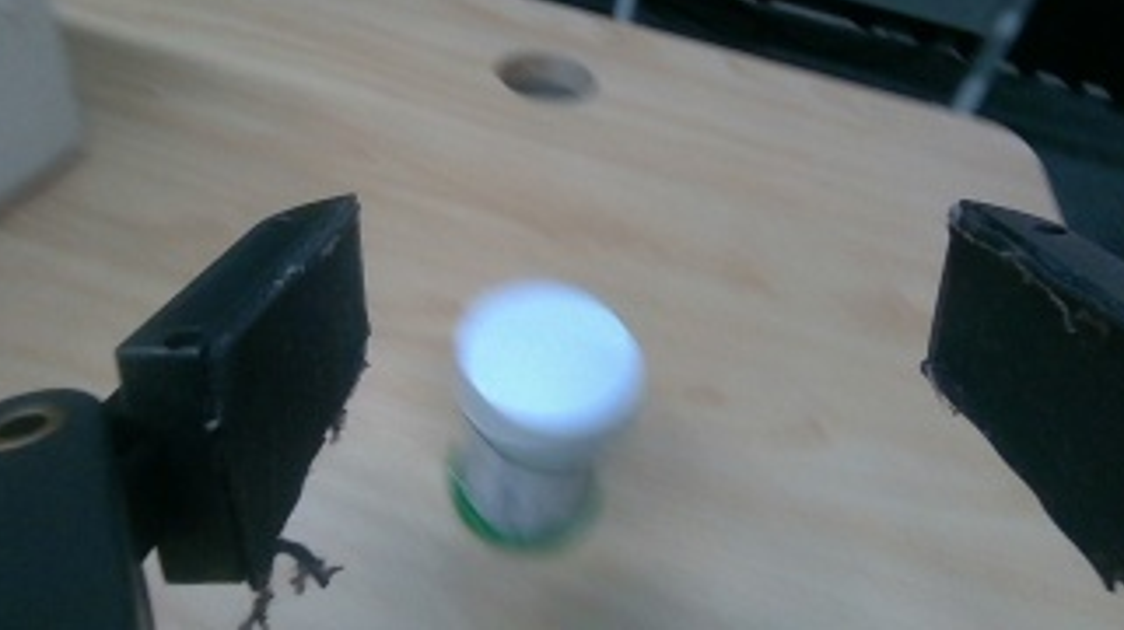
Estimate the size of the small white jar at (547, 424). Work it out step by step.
True size ≈ 6.7 cm
Opposite edges: (544, 545), (552, 283)
Size in the image = √((552 - 544)² + (545 - 283)²) = 262 px
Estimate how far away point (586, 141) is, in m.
0.34
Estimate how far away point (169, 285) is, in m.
0.24
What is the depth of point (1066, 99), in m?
1.89
